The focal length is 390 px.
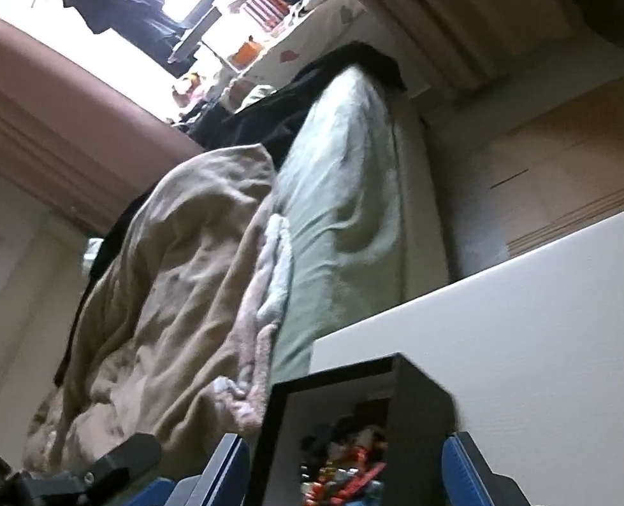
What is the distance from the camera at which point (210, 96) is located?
2.05 metres

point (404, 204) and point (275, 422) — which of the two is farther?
point (404, 204)

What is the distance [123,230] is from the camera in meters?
0.78

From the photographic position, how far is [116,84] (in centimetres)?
164.7

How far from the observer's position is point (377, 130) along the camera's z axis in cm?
83.9

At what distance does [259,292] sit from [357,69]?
838mm

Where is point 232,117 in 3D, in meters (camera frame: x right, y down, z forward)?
(-0.243, -0.426, 1.151)

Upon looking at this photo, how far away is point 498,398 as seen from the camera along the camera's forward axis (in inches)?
7.23

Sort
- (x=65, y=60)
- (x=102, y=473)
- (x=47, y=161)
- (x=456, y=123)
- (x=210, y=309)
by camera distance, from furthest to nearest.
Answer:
(x=47, y=161)
(x=65, y=60)
(x=456, y=123)
(x=210, y=309)
(x=102, y=473)

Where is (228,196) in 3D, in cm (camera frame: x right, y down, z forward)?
(-13.0, -9.1, 60.7)

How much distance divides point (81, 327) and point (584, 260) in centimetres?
89.6

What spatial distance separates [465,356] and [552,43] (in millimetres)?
1485

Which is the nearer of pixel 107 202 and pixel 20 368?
pixel 20 368

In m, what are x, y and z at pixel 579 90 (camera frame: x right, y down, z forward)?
(0.781, -0.557, 0.930)

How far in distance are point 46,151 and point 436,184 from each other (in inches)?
75.22

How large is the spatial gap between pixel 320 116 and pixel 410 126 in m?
0.37

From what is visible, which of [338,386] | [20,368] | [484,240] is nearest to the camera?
[338,386]

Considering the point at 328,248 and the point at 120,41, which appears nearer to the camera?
the point at 328,248

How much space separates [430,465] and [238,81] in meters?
1.70

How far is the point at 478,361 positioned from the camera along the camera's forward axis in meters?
0.21

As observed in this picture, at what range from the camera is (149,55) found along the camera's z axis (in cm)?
180.2

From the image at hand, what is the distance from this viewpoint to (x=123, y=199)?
77.40 inches

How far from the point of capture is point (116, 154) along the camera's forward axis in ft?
5.73
